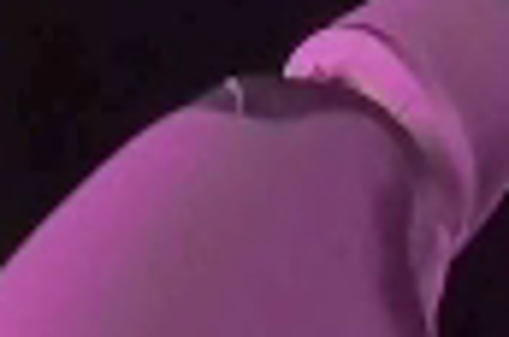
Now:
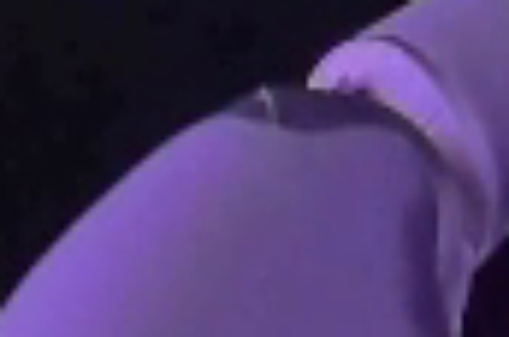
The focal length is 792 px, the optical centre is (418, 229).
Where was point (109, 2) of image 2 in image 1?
out of view
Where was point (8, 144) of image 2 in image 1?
[47, 92]
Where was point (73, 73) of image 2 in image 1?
[111, 19]
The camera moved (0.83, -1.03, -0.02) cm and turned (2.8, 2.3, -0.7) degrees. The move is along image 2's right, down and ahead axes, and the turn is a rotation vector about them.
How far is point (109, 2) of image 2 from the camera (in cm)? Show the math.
In image 1: out of view, so can't triangulate
Depth: about 70.1 cm
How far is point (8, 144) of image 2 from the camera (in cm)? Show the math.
In image 1: (47, 92)
Lens distortion: too large to triangulate
Depth: about 69.8 cm
